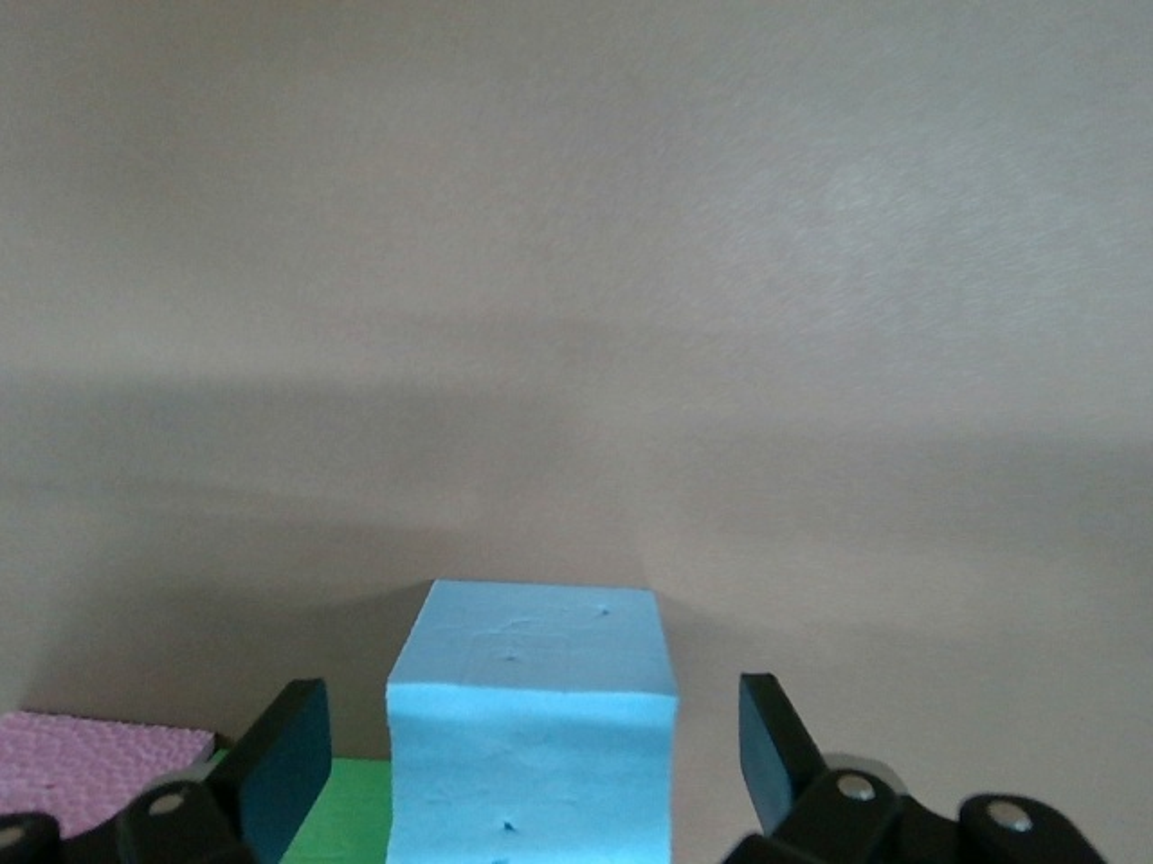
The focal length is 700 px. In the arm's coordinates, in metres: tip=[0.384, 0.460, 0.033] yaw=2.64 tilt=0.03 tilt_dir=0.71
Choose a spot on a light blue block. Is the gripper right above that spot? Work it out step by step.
Light blue block: at (534, 692)
Where the gripper would land: (534, 688)
Offset right in the image ≈ 0.002 m
Offset up in the image ≈ 0.013 m
Image right, in the arm's axes = (cos(yaw), sin(yaw)) = (cos(2.64), sin(2.64)) = (-0.877, 0.481)
Image up, in the arm's axes = (-sin(yaw), cos(yaw)) = (-0.481, -0.877)
Move = offset right * image right + offset up * image up = 0.002 * (-0.877, 0.481) + 0.013 * (-0.481, -0.877) = (-0.008, -0.010) m
Target = tip + move = (0.384, 0.460) + (-0.008, -0.010) = (0.376, 0.450) m
Length of the move = sqrt((-0.008)^2 + (-0.010)^2) = 0.013 m
Lined up (within 0.02 m)? 0.013 < 0.02, so yes
